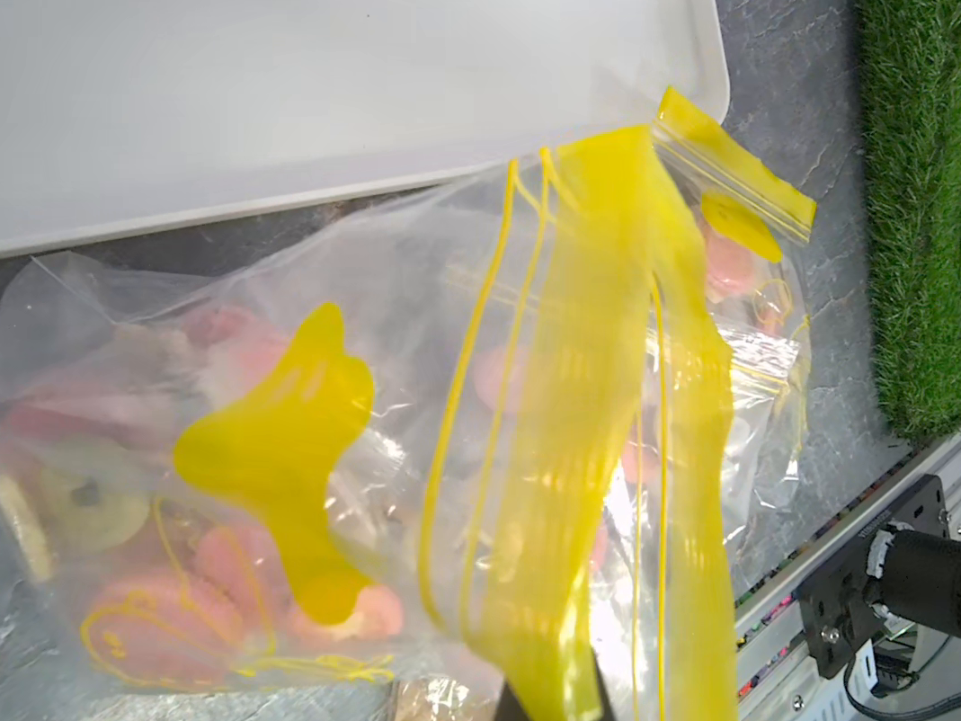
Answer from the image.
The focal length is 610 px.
1. The white tray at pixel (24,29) - right of the hand or not? True or false?
False
2. Give me the range from the camera to the white tray. Report lengths in millimeters.
196mm
